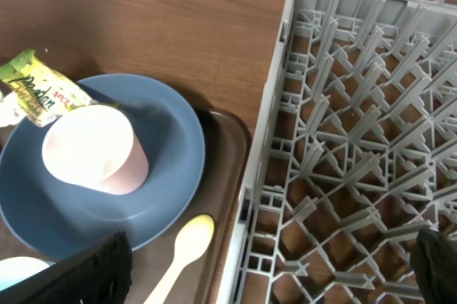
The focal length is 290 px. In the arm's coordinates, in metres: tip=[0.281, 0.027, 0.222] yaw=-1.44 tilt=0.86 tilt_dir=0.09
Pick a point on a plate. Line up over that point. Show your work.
Plate: pixel (60, 216)
Spot straight below the gripper: (254, 273)
Error right in the image: about -0.207 m
Error up in the image: about 0.051 m
Image right, in the arm's axes = (cos(yaw), sin(yaw)) = (cos(-1.44), sin(-1.44)) = (0.130, -0.991)
Image up, in the arm's axes = (-sin(yaw), cos(yaw)) = (0.991, 0.130)
Move = error right * image right + error up * image up = -0.207 * (0.130, -0.991) + 0.051 * (0.991, 0.130) = (0.024, 0.212) m
New position = tip + move = (0.281, 0.027) + (0.024, 0.212) = (0.305, 0.239) m
Length of the move = sqrt(0.024^2 + 0.212^2) = 0.213 m
Lined up to begin with (within 0.02 m)? 0.213 >= 0.02, so no
